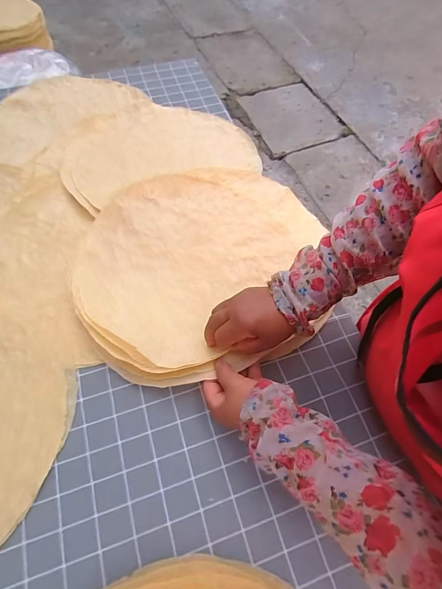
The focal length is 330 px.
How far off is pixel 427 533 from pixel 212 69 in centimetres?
248.1

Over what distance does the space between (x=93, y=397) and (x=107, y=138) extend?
0.53 metres

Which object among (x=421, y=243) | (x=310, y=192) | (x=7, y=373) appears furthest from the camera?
(x=310, y=192)

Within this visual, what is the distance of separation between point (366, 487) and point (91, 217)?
54.6 cm

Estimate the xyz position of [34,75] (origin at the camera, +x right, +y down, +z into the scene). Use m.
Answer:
(-0.609, -0.717, 1.085)

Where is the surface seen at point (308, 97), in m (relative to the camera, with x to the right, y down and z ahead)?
(0.531, -1.201, 2.019)

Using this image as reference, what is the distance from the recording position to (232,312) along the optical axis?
1.321ft

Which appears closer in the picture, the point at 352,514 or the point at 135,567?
the point at 352,514

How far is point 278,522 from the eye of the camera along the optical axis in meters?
0.39

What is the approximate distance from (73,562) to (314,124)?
2.11m

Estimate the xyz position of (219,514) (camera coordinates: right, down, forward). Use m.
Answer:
(-0.002, 0.258, 0.389)

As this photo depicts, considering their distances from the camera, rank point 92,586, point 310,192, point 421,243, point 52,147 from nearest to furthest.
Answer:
point 421,243 → point 92,586 → point 52,147 → point 310,192

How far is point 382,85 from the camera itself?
2085 mm

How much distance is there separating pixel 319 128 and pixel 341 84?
1.496 feet

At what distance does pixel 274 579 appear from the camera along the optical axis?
35.7 centimetres

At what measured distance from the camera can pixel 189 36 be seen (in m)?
2.34

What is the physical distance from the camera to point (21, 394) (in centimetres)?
45.3

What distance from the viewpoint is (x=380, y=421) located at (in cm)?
43.9

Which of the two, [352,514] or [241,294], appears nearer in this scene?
[352,514]

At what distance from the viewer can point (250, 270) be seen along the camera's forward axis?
546 millimetres

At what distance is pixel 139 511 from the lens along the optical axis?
393mm

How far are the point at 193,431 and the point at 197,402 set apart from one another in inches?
1.44
